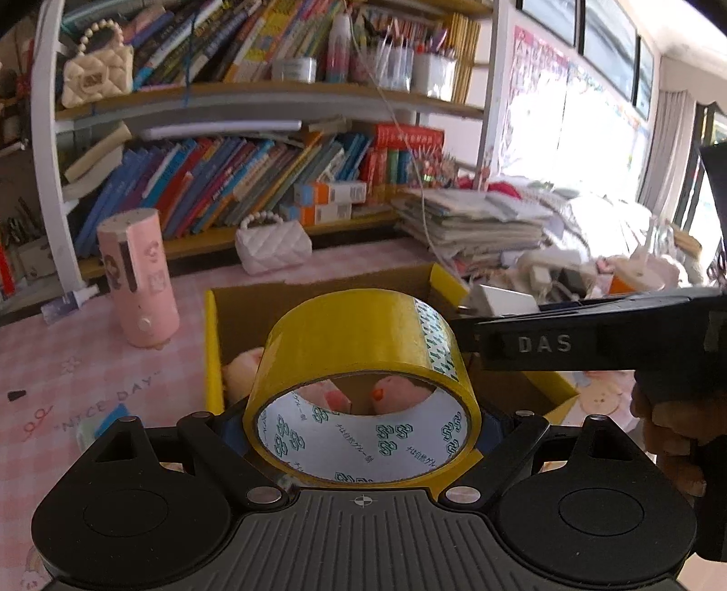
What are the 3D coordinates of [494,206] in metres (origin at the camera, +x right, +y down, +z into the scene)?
(0.256, -0.215, 0.617)

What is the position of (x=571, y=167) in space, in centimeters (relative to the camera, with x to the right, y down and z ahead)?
(113.8, -81.4, 150.3)

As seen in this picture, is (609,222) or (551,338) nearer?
(551,338)

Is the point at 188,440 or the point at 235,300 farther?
the point at 235,300

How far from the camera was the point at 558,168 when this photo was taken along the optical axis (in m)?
1.45

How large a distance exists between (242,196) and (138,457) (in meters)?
0.65

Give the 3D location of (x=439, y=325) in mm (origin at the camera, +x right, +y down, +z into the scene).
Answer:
(26, 4, 118)

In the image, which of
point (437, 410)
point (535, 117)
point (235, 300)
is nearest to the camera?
point (437, 410)

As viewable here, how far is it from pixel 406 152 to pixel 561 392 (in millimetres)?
731

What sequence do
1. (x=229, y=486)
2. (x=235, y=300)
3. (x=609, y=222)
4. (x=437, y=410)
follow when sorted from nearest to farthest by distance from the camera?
(x=229, y=486)
(x=437, y=410)
(x=235, y=300)
(x=609, y=222)

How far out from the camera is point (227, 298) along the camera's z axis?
0.29 metres

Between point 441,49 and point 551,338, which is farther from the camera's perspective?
point 441,49

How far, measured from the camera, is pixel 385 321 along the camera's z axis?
0.348 feet

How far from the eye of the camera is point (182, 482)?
5.9 cm

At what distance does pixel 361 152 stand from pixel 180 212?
40.6 centimetres

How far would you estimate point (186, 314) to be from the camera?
0.45 m

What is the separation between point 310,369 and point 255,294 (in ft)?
0.75

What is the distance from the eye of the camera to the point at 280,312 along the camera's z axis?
12.65 inches

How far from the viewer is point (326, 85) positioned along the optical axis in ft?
1.69

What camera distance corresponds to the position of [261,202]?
25.26 inches

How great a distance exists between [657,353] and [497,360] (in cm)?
6.3

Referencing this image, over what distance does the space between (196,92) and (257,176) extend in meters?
0.23

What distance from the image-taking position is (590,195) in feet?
4.80
